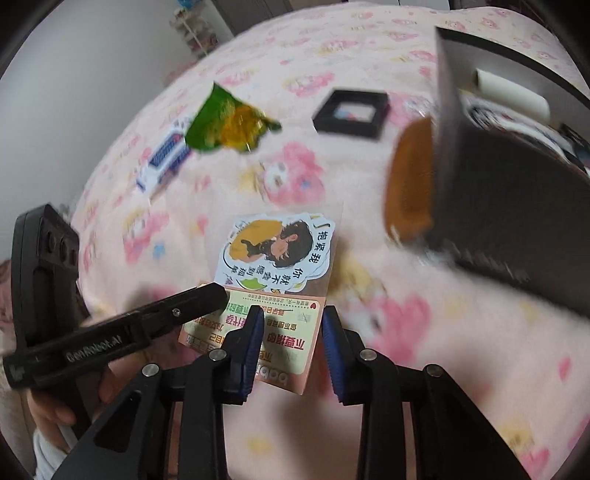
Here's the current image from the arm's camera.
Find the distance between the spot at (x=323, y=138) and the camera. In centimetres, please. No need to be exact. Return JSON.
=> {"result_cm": 22}
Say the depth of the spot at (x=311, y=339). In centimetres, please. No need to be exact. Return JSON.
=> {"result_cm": 12}
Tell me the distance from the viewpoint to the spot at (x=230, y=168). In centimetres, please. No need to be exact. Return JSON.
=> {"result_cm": 24}
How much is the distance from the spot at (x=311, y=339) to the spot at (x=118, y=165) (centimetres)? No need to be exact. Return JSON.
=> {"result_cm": 61}
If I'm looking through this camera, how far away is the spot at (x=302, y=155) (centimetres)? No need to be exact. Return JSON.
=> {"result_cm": 21}
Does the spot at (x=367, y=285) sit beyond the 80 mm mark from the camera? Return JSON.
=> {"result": true}
